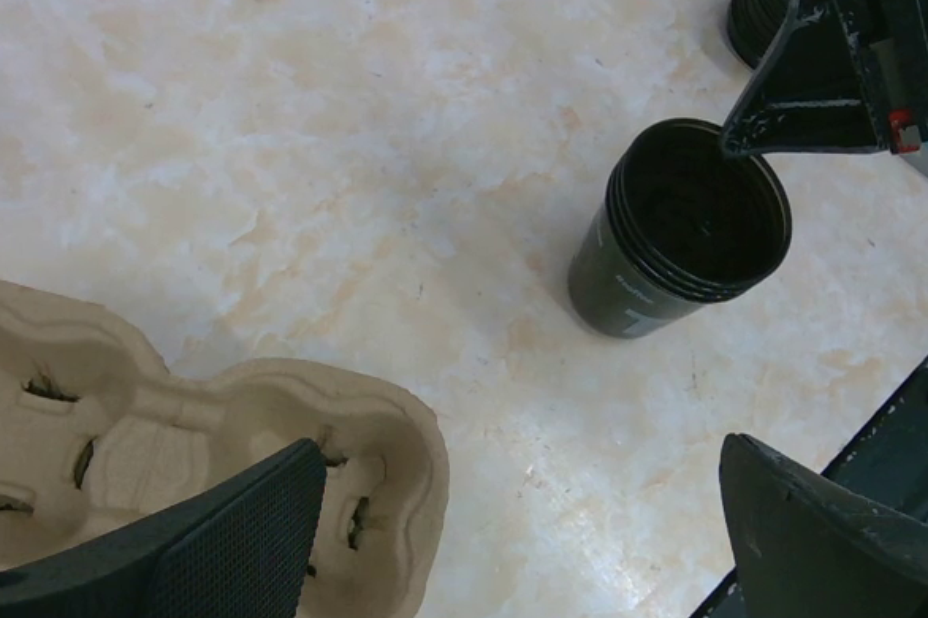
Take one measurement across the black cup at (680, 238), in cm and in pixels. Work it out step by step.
Actual size ≈ 11.3 cm
Opposite edges: (611, 335), (737, 160)
Size in the image = √((737 - 611)² + (335 - 160)²) = 216 px
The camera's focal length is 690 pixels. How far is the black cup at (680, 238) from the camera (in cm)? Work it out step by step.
Depth = focal length · actual size / size in the image = 690 · 11.3 / 216 = 36.1 cm
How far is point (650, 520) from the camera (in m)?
0.38
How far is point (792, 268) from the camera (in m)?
0.47
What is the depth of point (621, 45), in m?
0.49
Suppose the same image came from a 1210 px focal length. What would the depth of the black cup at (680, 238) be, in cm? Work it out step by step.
Depth = focal length · actual size / size in the image = 1210 · 11.3 / 216 = 63.3 cm
